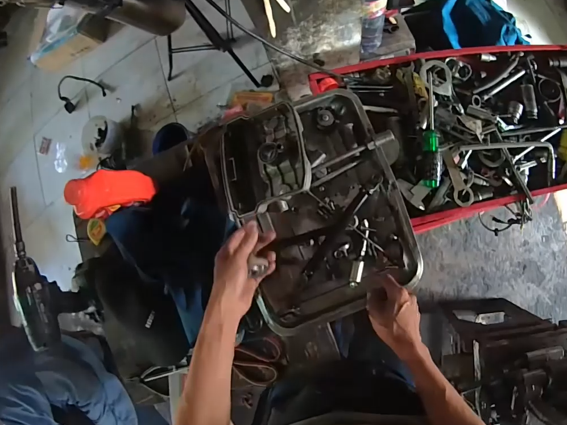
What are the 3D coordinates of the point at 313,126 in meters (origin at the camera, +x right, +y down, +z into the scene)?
(0.051, -0.160, 0.635)

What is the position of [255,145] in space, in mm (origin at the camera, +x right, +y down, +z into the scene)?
(-51, -117, 611)

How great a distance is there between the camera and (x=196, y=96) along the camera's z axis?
126.8cm

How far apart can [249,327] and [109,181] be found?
0.364 metres

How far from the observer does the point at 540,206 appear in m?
1.142

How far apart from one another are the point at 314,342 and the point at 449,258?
0.841 m

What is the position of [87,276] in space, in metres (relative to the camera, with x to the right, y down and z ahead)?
(-0.424, 0.113, 0.651)

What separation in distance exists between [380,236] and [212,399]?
15.66 inches

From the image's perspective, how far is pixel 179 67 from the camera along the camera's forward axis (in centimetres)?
128.0

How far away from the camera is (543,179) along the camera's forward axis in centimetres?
57.1

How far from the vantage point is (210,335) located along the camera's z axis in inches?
17.04

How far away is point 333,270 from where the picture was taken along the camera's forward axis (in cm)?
61.7

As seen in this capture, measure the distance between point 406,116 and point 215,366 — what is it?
0.545 m

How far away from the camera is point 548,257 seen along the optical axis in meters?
1.124

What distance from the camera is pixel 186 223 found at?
0.614m

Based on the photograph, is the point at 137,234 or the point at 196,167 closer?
the point at 137,234

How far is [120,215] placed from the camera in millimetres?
593

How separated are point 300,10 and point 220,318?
1.630 ft

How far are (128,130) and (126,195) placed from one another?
889 millimetres
